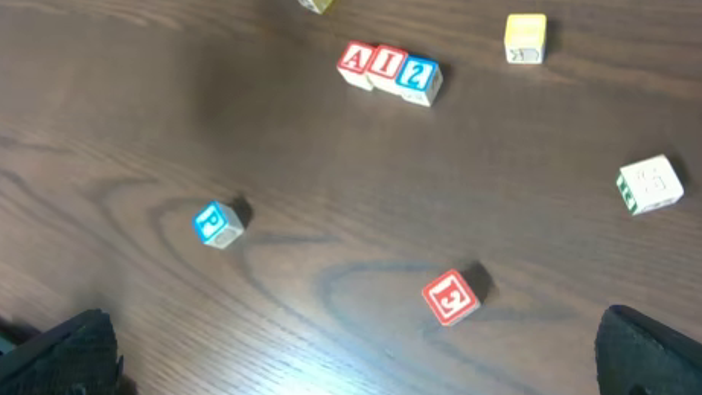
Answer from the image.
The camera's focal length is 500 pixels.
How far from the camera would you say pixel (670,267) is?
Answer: 349 millimetres.
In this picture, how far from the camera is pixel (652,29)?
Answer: 394 millimetres.
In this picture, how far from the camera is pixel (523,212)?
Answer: 394 millimetres.
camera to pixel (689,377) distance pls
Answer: 72 millimetres.
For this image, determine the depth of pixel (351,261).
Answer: 433 millimetres.
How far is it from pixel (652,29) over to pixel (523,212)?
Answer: 185 millimetres.
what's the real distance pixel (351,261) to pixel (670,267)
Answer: 240 millimetres.
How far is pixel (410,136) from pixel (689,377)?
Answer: 381 millimetres.
